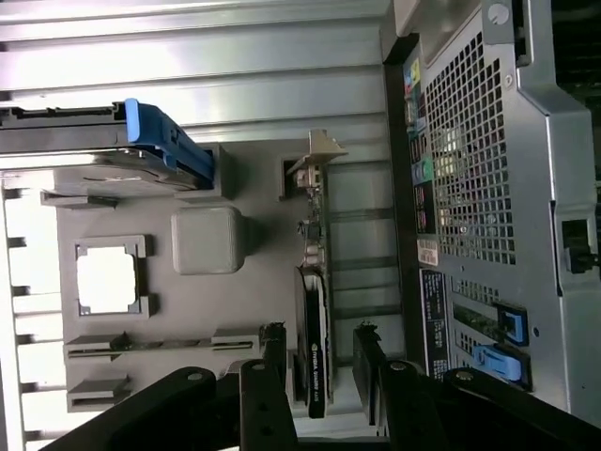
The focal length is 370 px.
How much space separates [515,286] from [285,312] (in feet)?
0.577

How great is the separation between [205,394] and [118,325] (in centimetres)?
23.3

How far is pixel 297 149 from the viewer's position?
0.296 m

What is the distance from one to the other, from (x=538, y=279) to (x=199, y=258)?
13.9 cm

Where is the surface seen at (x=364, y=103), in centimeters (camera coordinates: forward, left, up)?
(30.0, -5.3, 10.3)

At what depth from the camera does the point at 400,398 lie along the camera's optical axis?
0.087m

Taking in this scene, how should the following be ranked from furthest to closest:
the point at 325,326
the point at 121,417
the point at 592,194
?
1. the point at 325,326
2. the point at 592,194
3. the point at 121,417

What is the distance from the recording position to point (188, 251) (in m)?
0.155

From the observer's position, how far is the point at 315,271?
0.228 meters

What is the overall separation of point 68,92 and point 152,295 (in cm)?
18.1

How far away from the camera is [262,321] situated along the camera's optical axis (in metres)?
0.296

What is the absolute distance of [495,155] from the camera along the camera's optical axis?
0.172 meters

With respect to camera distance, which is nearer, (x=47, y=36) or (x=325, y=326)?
(x=325, y=326)

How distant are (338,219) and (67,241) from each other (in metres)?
0.219

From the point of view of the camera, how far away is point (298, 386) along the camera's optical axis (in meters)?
0.260

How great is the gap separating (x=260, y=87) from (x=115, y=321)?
220mm

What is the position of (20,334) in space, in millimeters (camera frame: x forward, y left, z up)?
(303, 232, -87)

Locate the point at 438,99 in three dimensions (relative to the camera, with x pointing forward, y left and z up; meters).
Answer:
(0.228, -0.086, 0.081)

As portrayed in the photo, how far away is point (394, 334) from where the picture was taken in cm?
30.2

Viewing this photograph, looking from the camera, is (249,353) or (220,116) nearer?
(249,353)

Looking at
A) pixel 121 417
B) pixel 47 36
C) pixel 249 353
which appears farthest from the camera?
pixel 47 36

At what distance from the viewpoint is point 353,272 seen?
0.992 feet

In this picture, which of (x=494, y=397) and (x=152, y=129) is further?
(x=152, y=129)
